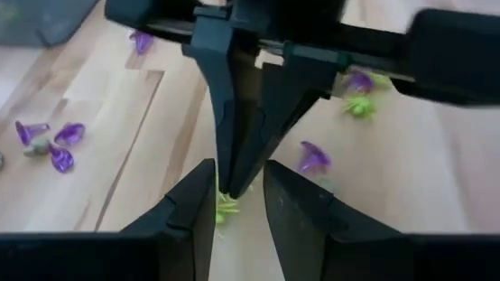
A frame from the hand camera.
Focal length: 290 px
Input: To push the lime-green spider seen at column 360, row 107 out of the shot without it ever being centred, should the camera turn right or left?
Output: left
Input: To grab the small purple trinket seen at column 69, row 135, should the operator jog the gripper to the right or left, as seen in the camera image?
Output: left
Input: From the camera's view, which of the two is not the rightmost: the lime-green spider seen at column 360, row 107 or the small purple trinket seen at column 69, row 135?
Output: the small purple trinket
